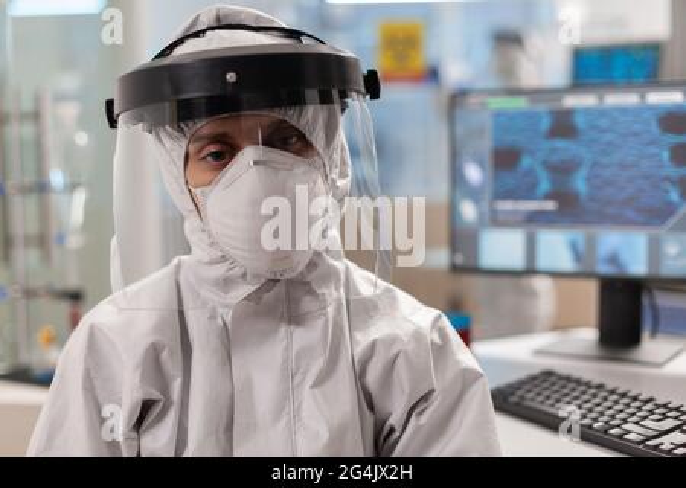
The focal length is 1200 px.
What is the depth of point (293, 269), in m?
1.214
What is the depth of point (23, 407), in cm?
158.4
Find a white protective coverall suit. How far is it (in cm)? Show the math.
Location: (262, 349)
Edge pixels: (80, 327), (482, 377)
Apparent size = sqrt((482 - 80)^2 + (377 - 327)^2) = 405 px
Physical size ≈ 41.4 cm
Distance = focal length * physical size / apparent size = 1200 * 41.4 / 405 = 122.7 cm
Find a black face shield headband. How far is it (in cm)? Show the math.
Location: (237, 80)
Edge pixels: (105, 104), (374, 70)
Apparent size = sqrt((374 - 105)^2 + (104 - 70)^2) = 271 px
Physical size ≈ 25.8 cm
Distance = focal length * physical size / apparent size = 1200 * 25.8 / 271 = 114.2 cm
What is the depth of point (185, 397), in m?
1.208
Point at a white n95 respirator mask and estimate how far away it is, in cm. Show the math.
Location: (264, 211)
Edge pixels: (262, 147), (267, 278)
Apparent size = sqrt((267 - 262)^2 + (278 - 147)^2) = 131 px
Physical size ≈ 13.0 cm
Distance = focal length * physical size / apparent size = 1200 * 13.0 / 131 = 119.1 cm
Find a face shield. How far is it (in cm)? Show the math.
Location: (244, 163)
Edge pixels: (116, 182), (372, 145)
Apparent size = sqrt((372 - 116)^2 + (182 - 145)^2) = 259 px
Physical size ≈ 26.0 cm
Distance = focal length * physical size / apparent size = 1200 * 26.0 / 259 = 120.5 cm
